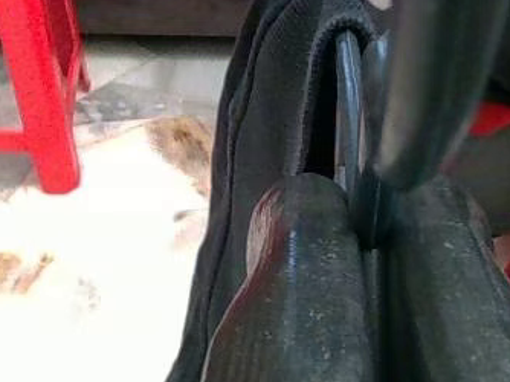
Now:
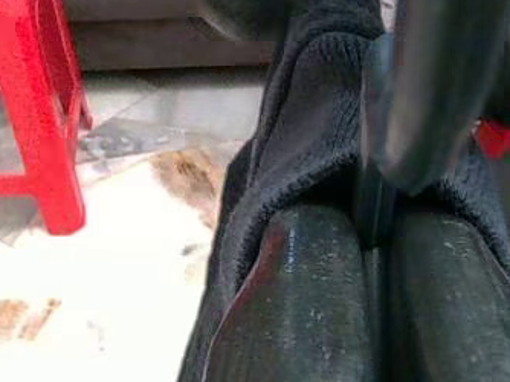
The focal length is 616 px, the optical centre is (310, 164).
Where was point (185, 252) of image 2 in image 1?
[177, 218]
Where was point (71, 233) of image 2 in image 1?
[65, 192]
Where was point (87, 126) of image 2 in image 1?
[86, 88]
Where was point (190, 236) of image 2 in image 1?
[182, 201]
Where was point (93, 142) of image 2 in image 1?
[91, 105]
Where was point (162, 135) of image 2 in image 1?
[159, 102]
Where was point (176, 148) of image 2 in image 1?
[172, 116]
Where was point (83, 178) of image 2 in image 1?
[79, 139]
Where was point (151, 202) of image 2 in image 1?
[146, 166]
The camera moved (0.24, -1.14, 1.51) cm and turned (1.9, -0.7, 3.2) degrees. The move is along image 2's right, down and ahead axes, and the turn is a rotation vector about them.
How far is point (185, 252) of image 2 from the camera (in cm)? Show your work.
In image 1: (177, 218)
Lens distortion: small
With the camera's turn undone = (177, 218) rotated by (-1.9, 0.7, -3.2) degrees = (188, 246)
Parallax in y = 246 - 252 = -6 px, too small to triangulate
Estimated depth ≈ 103.6 cm
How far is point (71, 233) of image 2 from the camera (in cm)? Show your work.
In image 1: (65, 192)
Lens distortion: small
With the camera's turn undone = (65, 192) rotated by (-1.9, 0.7, -3.2) degrees = (76, 226)
Parallax in y = 226 - 233 = -7 px, too small to triangulate
Estimated depth ≈ 101.1 cm
